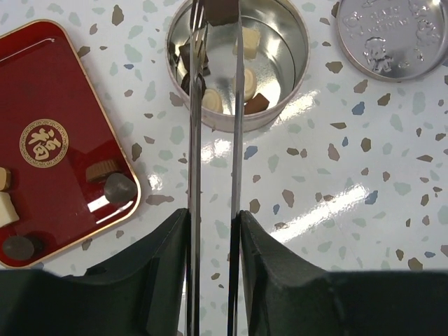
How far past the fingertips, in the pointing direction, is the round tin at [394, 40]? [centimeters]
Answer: 24.2 centimeters
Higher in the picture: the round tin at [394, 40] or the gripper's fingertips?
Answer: the round tin at [394, 40]
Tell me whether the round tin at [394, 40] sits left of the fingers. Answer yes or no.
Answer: no
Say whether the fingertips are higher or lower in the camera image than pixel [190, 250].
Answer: higher
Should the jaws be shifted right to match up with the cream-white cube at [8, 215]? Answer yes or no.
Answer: no
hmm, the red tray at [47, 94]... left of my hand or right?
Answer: left
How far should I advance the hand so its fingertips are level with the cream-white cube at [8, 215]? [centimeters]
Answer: 7.5 centimeters
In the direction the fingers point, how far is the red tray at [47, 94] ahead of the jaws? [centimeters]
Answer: 19.2 centimeters
